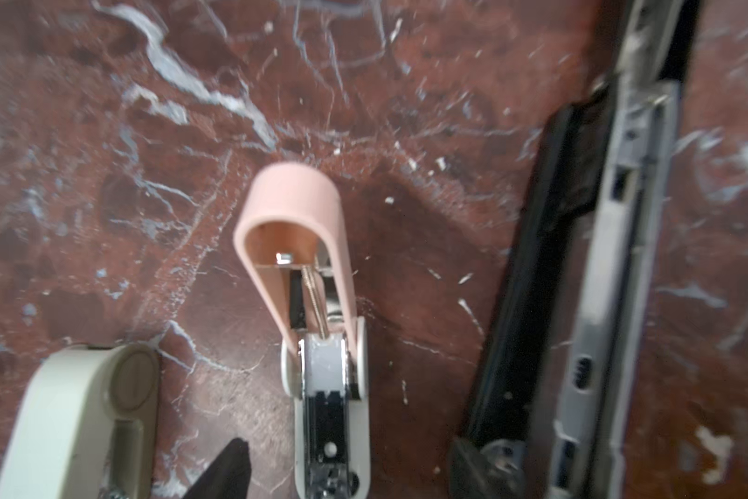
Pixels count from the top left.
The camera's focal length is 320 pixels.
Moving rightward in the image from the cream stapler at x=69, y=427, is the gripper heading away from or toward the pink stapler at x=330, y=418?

Toward

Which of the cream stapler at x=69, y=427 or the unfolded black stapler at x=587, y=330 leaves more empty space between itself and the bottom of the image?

The unfolded black stapler

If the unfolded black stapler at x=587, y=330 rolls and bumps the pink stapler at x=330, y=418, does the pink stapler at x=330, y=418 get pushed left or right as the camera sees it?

Left

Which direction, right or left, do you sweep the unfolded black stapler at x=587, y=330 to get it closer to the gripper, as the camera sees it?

Left

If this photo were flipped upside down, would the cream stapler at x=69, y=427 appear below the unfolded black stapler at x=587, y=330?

No

